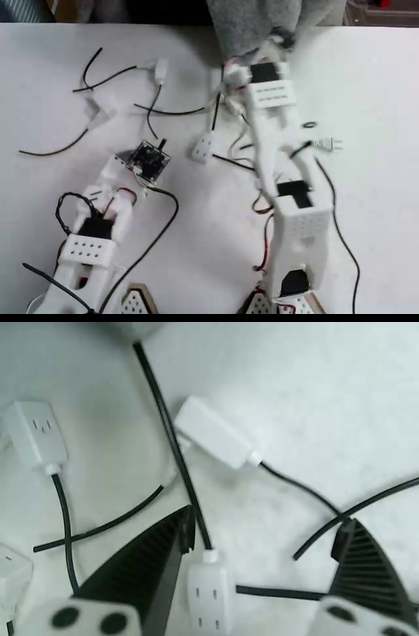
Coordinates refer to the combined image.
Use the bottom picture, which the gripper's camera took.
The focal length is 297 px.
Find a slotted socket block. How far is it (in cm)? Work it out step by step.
Location: (208, 597)
Edges: (187, 592), (230, 592)
Span in the image = 230 − 187 = 43 px
Physical span ≈ 3.2 cm
Depth = focal length × physical span / span in the image = 297 × 3.2 / 43 = 22.1 cm
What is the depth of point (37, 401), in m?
0.235
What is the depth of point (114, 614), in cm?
7.2
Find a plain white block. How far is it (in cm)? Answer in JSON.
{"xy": [213, 440], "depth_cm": 19.5}
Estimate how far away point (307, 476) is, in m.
0.189
